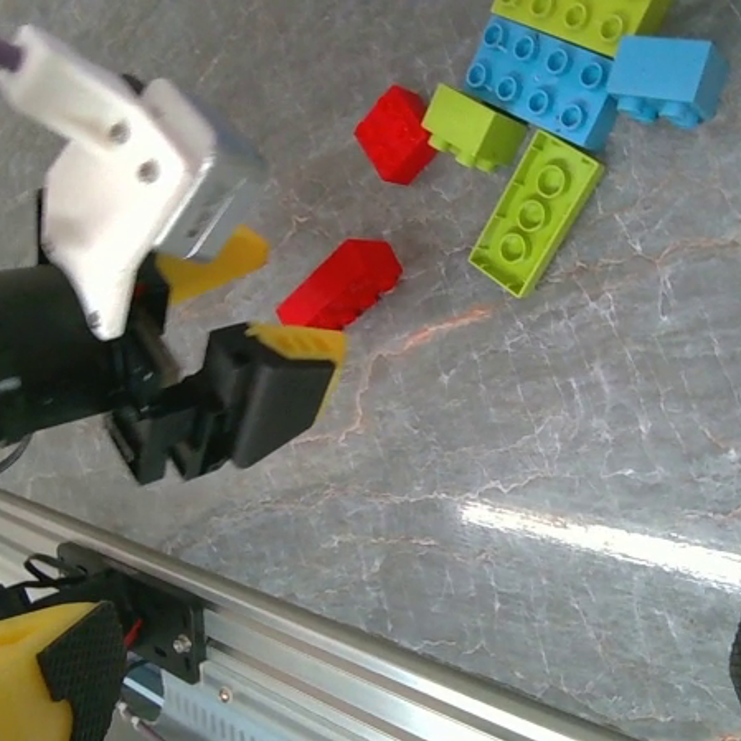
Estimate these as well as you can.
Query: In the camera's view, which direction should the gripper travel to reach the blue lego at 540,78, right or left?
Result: right
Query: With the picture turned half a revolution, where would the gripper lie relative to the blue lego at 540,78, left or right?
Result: right
